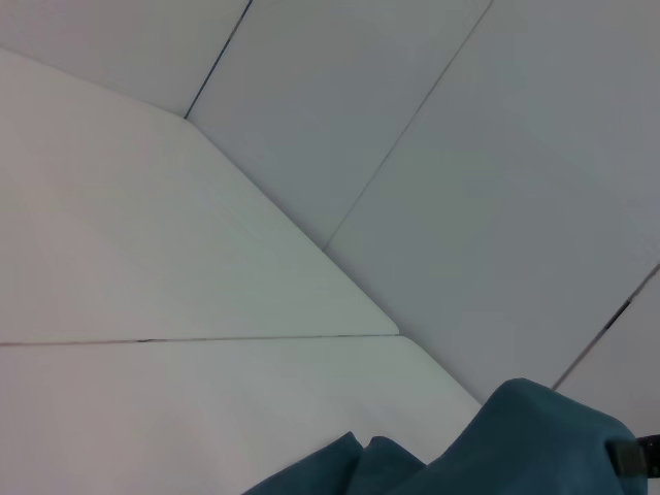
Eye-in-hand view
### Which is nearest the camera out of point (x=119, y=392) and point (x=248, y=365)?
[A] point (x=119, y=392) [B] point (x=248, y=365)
A

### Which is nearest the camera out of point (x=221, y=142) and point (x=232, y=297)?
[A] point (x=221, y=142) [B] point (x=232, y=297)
B

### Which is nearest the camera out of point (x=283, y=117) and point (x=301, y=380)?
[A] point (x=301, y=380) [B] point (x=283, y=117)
A

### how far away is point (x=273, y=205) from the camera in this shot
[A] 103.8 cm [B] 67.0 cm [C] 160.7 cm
A

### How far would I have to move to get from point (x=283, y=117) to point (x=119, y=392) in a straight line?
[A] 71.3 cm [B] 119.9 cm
A

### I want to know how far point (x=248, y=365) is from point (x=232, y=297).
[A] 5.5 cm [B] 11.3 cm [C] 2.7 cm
B

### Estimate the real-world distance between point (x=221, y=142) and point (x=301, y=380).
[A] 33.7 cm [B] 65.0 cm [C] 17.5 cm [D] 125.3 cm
B

